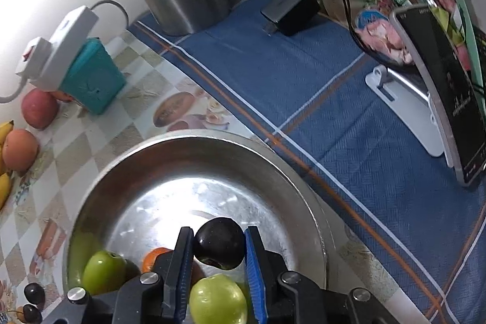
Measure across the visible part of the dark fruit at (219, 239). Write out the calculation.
Real size ≈ 2.6 cm
Edges: (219, 217), (219, 268)
Size in pixels = 268 - 217 = 51 px
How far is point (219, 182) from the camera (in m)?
0.204
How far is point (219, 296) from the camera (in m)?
0.137
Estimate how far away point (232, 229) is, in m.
0.116
